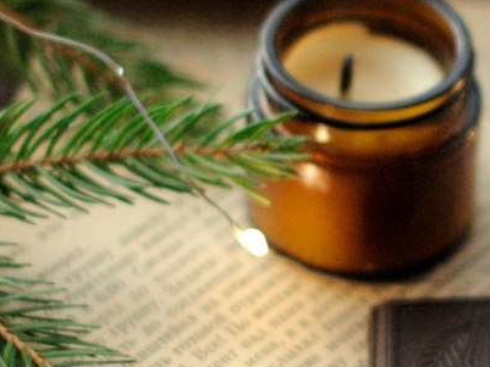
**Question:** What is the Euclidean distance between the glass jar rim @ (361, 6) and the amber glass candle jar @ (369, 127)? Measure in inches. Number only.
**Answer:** 1.9

